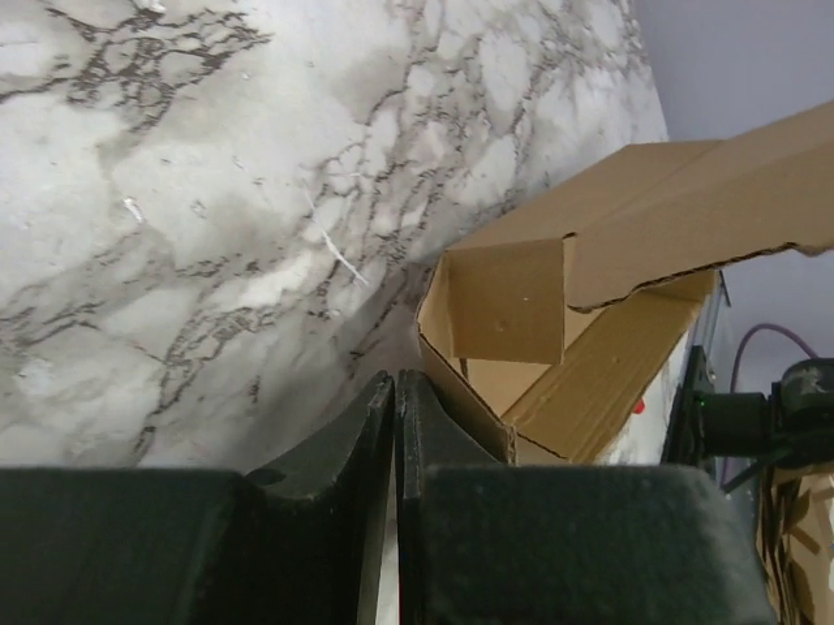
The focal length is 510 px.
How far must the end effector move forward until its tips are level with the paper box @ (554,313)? The fingertips would draw level with the paper box @ (554,313) after a forward move of 2.0 cm.
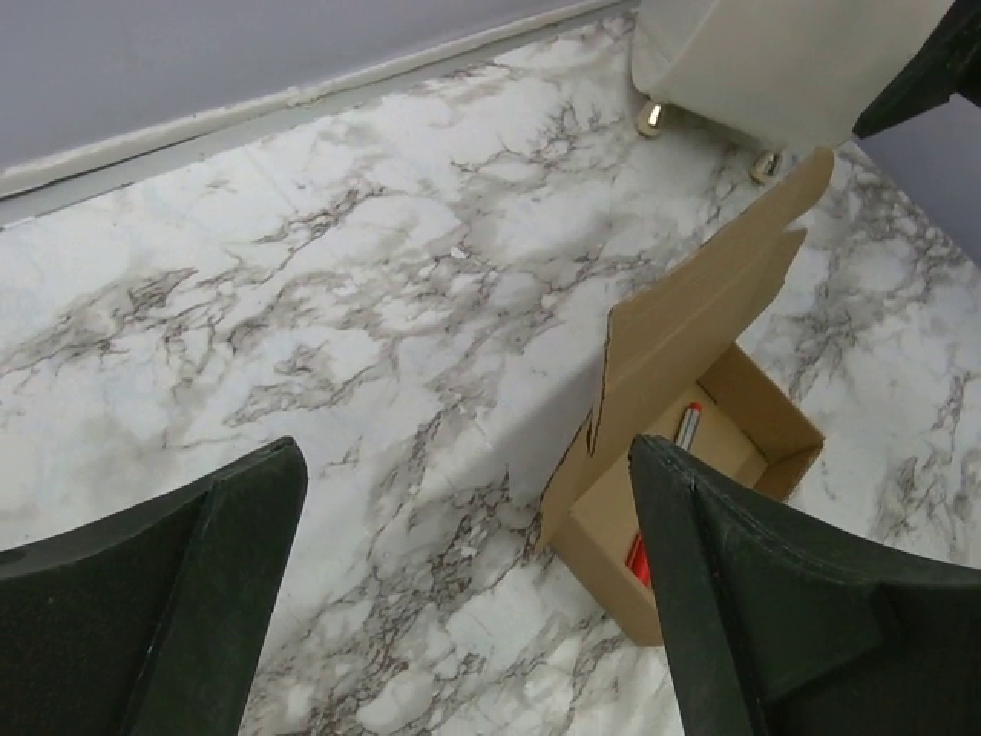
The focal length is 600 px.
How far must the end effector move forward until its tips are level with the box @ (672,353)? The fingertips would draw level with the box @ (672,353) after a forward move of 11.6 cm.
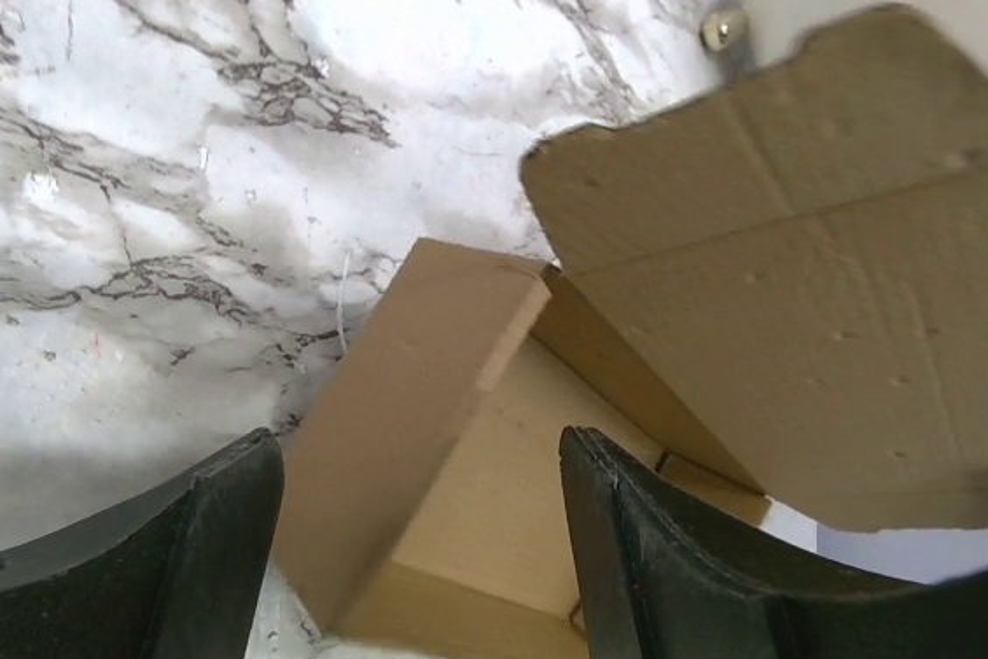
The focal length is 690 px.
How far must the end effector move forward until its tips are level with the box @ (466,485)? The fingertips would draw level with the box @ (466,485) after a forward move of 3.7 cm.
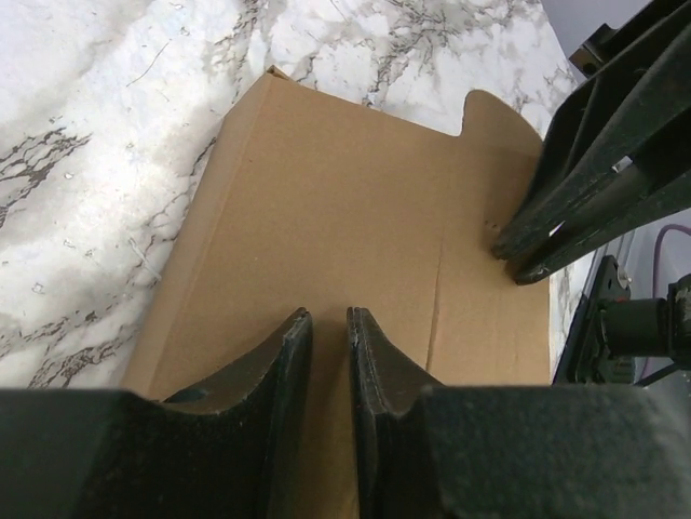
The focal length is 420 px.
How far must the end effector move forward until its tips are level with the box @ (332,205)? The fingertips would draw level with the box @ (332,205) after a forward move of 4.6 cm.
